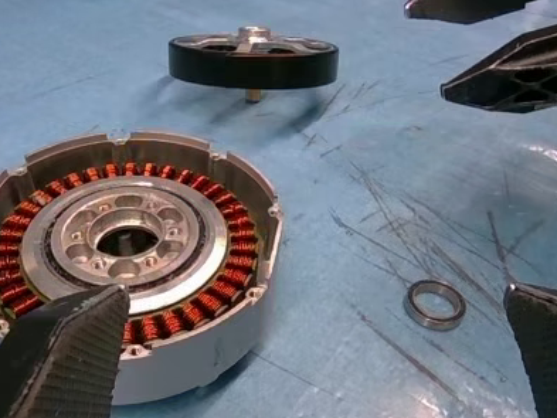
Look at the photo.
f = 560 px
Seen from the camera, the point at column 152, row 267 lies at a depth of 0.156 m.
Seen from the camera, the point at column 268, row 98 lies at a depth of 0.307 m.
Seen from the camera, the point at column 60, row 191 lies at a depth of 0.180 m.
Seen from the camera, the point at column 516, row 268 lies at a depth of 0.215 m.
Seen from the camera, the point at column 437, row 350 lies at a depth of 0.181 m.
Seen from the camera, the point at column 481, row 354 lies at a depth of 0.181 m.
